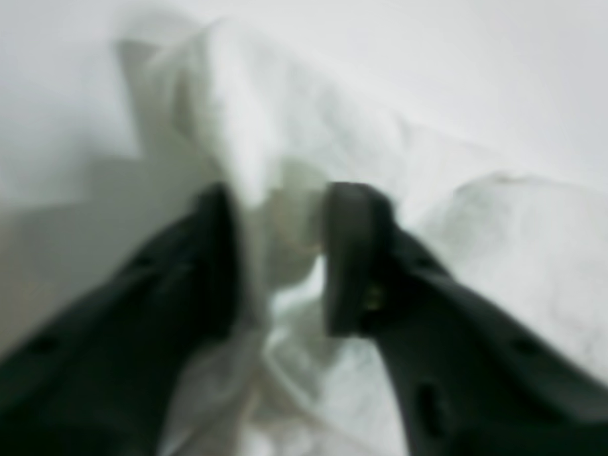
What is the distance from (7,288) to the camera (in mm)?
89

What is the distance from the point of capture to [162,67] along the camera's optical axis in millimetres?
107

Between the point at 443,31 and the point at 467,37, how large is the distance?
0.045ft

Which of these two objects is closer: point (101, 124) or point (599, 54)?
point (101, 124)

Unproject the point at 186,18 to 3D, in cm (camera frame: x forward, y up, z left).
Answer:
(11.2, 6.6, 3.7)

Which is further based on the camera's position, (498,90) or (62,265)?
(498,90)

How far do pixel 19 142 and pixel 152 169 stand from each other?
0.03m

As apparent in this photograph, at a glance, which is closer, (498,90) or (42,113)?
(42,113)

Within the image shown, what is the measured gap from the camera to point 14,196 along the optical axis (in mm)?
90

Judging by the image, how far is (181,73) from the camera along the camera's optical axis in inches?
4.17

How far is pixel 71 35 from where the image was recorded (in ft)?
0.32

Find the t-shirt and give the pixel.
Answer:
(284, 118)

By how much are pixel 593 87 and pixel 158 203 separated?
23.4cm

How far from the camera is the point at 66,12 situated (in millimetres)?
98

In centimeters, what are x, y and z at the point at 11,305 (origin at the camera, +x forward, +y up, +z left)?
(8.9, -2.0, 7.6)

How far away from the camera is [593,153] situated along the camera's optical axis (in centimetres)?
19.7

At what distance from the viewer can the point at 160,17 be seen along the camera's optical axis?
0.11 m
